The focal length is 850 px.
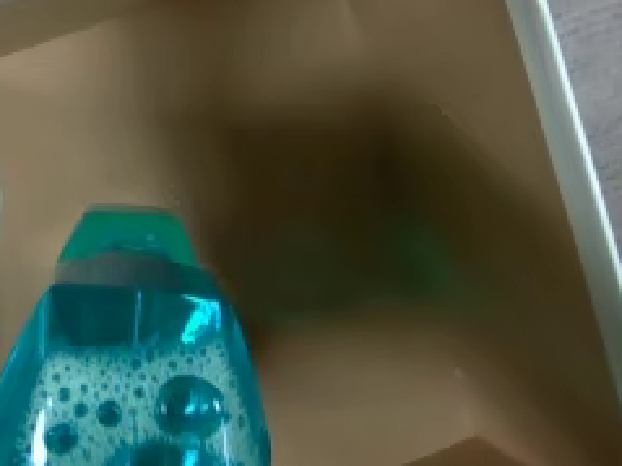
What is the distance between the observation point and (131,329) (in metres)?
0.09

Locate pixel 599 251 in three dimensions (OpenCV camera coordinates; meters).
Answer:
(0.064, 0.004, 0.211)

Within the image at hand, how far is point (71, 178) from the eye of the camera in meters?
0.27

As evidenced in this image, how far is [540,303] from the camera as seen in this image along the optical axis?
0.24 metres

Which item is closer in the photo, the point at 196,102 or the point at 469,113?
the point at 469,113

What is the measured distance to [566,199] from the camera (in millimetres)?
213

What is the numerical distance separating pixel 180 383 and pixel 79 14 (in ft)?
0.56

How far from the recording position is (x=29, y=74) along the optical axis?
260 mm

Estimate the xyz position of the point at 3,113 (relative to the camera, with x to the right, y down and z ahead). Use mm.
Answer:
(-98, -39, 259)

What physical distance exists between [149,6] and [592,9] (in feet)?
0.50

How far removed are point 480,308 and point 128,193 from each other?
118 millimetres

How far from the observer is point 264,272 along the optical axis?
0.29m

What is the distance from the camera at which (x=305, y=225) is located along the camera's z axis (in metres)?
0.29

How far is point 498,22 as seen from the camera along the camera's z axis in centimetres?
20.8

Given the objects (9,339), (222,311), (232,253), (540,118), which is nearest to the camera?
(222,311)

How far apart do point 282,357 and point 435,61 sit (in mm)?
112

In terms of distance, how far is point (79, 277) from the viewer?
97 millimetres

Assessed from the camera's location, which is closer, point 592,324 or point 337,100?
point 592,324

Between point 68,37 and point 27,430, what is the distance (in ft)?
0.67

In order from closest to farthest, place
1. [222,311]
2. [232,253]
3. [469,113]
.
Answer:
[222,311] < [469,113] < [232,253]

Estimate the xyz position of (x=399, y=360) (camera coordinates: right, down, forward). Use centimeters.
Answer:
(2.9, 4.4, 30.8)

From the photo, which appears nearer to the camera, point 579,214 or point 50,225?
point 579,214
